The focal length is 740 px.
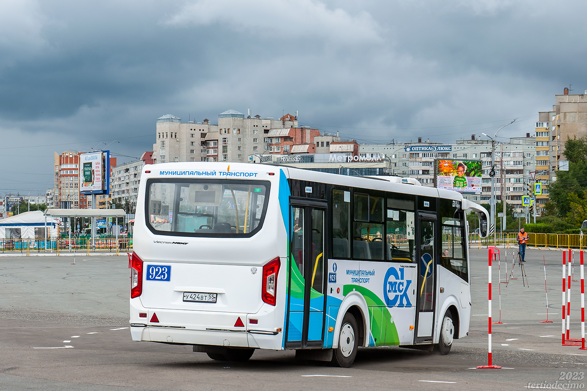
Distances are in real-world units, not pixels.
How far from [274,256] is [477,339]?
783 centimetres

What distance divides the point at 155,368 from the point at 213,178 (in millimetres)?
2514

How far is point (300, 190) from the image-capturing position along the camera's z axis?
9.54m

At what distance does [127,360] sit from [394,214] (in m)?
4.51

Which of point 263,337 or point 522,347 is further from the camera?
point 522,347

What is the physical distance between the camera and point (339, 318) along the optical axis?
10000 mm

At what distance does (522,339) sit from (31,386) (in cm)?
1006

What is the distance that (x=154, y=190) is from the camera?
9.77 meters

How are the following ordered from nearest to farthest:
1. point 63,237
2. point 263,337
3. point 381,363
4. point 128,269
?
point 263,337 < point 381,363 < point 128,269 < point 63,237

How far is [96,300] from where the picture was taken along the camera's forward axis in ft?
69.3

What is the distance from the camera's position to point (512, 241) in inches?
2933

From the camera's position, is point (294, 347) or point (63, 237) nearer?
point (294, 347)

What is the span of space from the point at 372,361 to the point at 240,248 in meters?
3.77

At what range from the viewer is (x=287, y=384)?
8133 mm

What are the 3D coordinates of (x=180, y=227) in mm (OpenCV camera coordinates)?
(-1439, 412, 9430)

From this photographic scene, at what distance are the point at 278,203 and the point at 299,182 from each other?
1.85 ft

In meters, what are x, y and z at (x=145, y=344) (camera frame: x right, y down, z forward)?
(-2.58, 2.61, 12.89)

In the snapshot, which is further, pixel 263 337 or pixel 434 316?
pixel 434 316

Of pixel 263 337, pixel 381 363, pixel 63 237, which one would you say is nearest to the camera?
pixel 263 337

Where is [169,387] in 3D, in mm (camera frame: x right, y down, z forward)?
(-1294, 2006, 7688)

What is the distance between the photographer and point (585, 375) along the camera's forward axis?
9477 millimetres

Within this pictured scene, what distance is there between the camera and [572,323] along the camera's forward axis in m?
17.3

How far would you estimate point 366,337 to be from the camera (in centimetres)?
1065
